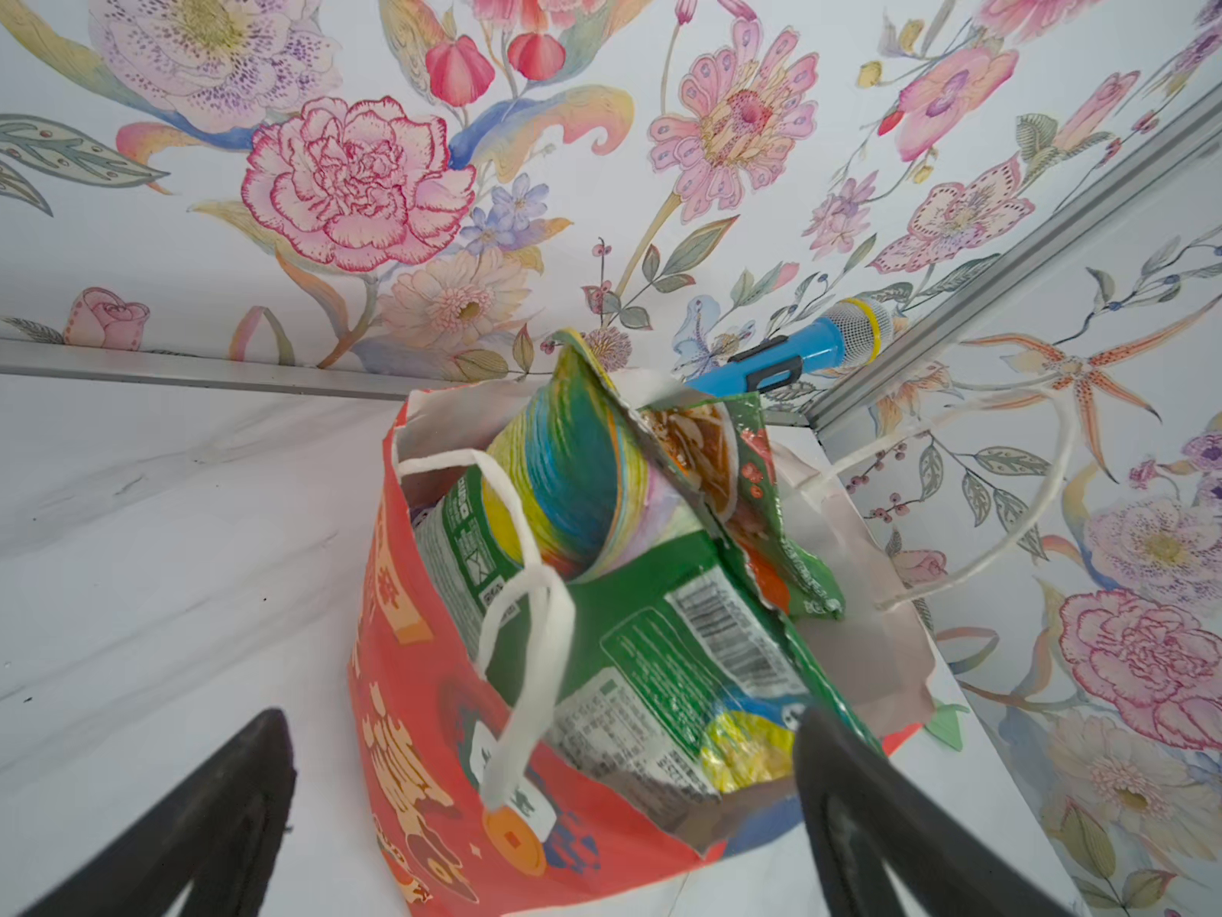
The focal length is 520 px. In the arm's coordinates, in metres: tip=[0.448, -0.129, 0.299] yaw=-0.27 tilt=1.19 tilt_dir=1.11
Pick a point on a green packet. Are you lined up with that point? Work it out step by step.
Green packet: pixel (654, 659)
Spot straight below the gripper: (324, 848)
Gap right in the image: about 0.045 m
Gap up in the image: about 0.027 m
Image right, in the arm's axes = (cos(yaw), sin(yaw)) = (cos(-0.27), sin(-0.27)) = (0.964, -0.267)
Image up, in the arm's axes = (-sin(yaw), cos(yaw)) = (0.267, 0.964)
Move = gap right * image right + gap up * image up = 0.045 * (0.964, -0.267) + 0.027 * (0.267, 0.964) = (0.051, 0.014) m
New position = tip + move = (0.448, -0.129) + (0.051, 0.014) = (0.499, -0.115) m
Distance to move = sqrt(0.051^2 + 0.014^2) = 0.053 m
Lined up (within 0.02 m)? 0.053 >= 0.02, so no
